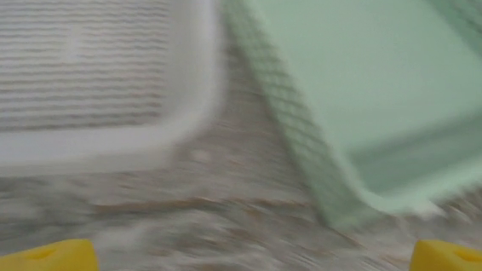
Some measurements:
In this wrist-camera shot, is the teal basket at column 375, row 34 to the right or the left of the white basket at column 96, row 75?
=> right
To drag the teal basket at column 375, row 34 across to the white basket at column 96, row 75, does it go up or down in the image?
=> down
